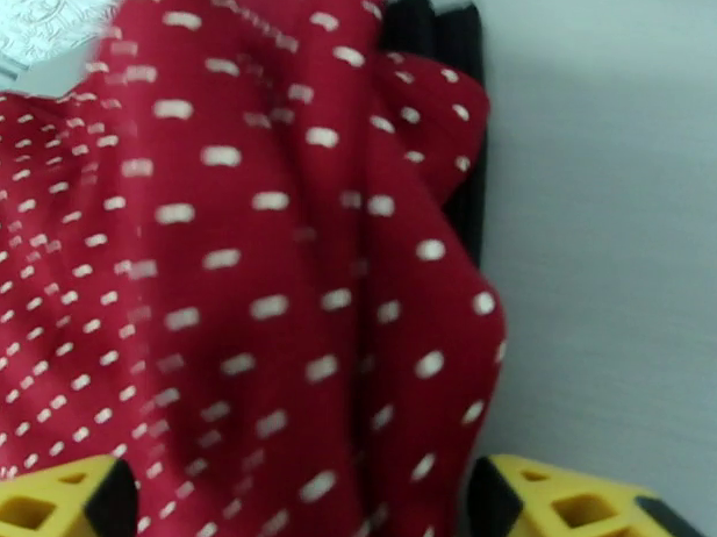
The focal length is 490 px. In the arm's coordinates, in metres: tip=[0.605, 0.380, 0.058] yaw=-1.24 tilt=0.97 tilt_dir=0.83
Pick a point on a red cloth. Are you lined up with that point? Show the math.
Red cloth: pixel (221, 236)
Spot straight below the gripper: (395, 468)
Offset right in the image ≈ 0.009 m (measured parallel to the ground, though from here the point appears left of the landing spot)
Offset up in the image ≈ 0.041 m
Image right, in the arm's axes = (cos(yaw), sin(yaw)) = (cos(-1.24), sin(-1.24)) = (0.325, -0.946)
Image up, in the arm's axes = (-sin(yaw), cos(yaw)) = (0.946, 0.325)
Move = offset right * image right + offset up * image up = 0.009 * (0.325, -0.946) + 0.041 * (0.946, 0.325) = (0.042, 0.005) m
Goal = tip + move = (0.605, 0.380) + (0.042, 0.005) = (0.647, 0.385) m
Length of the move = sqrt(0.042^2 + 0.005^2) = 0.042 m
Lined up (within 0.02 m)? 0.042 >= 0.02, so no
